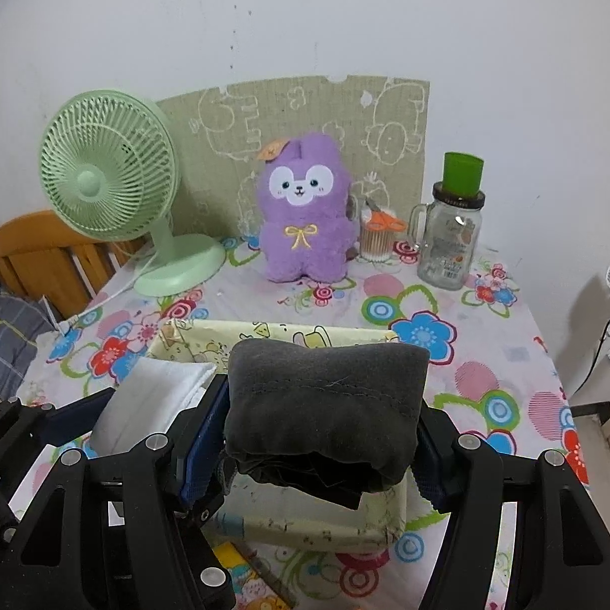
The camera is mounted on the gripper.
1. Is the green desk fan farther from the camera than the cotton-swab holder, or is it the other way around?
the cotton-swab holder
2. Identify the one closer to the camera: the flowered tablecloth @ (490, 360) or the folded dark grey cloth.
the folded dark grey cloth
3. 8.4 cm wide hole, the purple plush toy pass or not
Write 1 for yes and 0 for no.
0
4. How far do you reckon the green desk fan @ (114, 185) is from the flowered tablecloth, in centimeters?
48.2 cm
